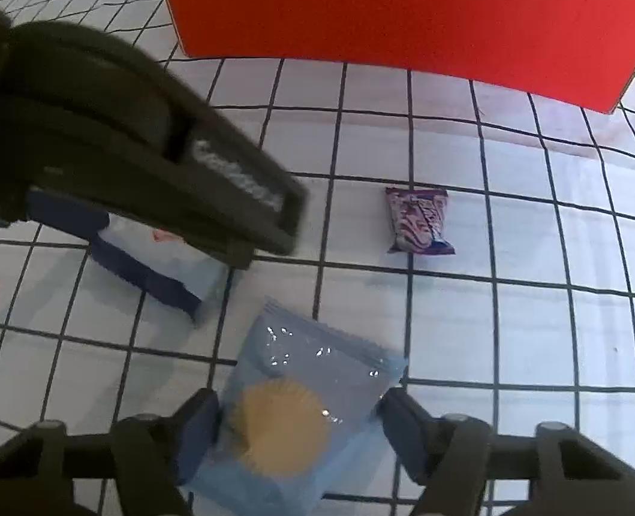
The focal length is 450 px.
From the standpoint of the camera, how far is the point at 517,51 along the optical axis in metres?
0.217

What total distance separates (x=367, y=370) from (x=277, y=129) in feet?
0.472

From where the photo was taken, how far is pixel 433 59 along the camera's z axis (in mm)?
240

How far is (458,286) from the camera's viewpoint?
18.6 centimetres

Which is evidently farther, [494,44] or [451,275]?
[494,44]

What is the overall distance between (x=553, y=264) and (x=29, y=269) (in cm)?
26.0

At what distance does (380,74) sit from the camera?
0.249m

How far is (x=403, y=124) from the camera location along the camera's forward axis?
229 mm

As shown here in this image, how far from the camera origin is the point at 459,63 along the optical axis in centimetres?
23.7

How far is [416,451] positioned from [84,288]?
0.550ft

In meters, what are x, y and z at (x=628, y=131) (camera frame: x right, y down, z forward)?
(0.203, -0.087, 0.232)

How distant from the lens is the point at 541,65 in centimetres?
22.1

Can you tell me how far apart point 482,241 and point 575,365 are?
0.232ft

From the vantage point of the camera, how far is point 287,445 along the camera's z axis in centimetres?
12.5

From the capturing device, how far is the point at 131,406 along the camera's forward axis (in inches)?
6.48

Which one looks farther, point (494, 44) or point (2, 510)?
point (494, 44)

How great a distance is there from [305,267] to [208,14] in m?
0.164

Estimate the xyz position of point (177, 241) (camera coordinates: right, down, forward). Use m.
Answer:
(-0.057, -0.007, 0.178)

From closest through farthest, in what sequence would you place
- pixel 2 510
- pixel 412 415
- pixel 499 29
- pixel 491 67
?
pixel 2 510, pixel 412 415, pixel 499 29, pixel 491 67

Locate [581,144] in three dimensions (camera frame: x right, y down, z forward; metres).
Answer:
(0.155, -0.069, 0.224)

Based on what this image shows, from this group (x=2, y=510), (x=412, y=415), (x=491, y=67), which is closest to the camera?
(x=2, y=510)

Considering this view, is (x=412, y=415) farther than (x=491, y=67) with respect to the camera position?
No

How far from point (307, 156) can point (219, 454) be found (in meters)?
0.148
